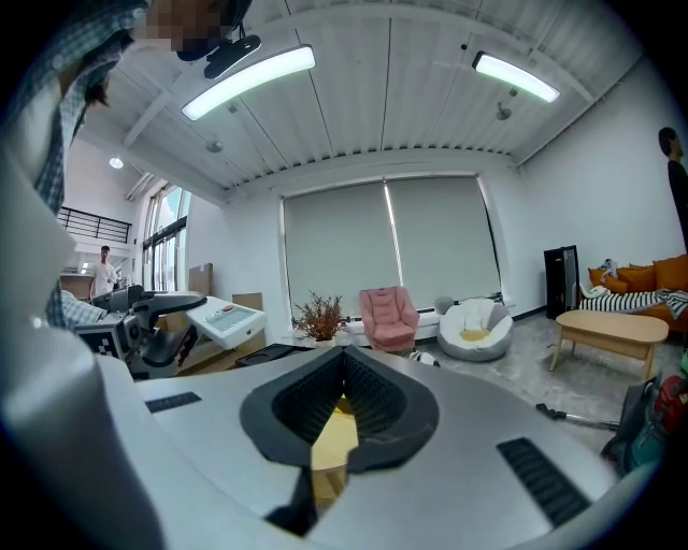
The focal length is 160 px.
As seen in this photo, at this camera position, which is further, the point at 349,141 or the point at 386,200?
the point at 386,200

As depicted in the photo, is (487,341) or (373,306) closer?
(487,341)

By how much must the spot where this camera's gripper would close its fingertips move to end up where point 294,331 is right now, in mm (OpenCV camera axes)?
(-692, 802, 1985)

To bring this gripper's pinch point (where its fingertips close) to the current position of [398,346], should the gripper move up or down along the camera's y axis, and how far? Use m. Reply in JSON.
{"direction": "down", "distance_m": 0.771}

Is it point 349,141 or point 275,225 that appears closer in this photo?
point 349,141

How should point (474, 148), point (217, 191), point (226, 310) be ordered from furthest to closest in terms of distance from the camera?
1. point (217, 191)
2. point (474, 148)
3. point (226, 310)

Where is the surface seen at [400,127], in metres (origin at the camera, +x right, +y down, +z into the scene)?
(0.743, -1.908, 1.707)

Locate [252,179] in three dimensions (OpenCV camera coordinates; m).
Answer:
(-1.658, -1.594, 2.455)

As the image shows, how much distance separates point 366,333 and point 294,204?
235.3 centimetres

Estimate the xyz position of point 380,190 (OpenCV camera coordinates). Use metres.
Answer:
(0.568, -1.280, 2.466)

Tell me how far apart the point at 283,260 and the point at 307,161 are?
1.661 m

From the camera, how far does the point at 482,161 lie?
2.005 m

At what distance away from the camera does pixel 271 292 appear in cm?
240.5

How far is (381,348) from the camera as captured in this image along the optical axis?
1.612 m

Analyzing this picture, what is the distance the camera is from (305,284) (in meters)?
2.520

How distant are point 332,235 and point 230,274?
1.933 m

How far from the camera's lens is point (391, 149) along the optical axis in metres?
2.183

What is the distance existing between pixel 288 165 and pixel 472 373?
11.926ft

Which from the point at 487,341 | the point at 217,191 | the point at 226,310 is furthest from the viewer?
the point at 217,191

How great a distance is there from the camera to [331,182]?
8.001ft

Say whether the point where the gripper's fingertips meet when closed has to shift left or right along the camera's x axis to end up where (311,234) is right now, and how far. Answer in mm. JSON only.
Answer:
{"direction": "left", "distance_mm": 541}

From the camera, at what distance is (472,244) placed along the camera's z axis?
7.219ft

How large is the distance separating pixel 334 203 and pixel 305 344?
2176mm

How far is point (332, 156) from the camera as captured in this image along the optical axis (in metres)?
2.256

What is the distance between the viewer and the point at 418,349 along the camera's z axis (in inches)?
76.76

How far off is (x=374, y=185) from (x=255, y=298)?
2679 mm

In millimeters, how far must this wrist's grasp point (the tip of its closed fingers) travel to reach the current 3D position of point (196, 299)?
239
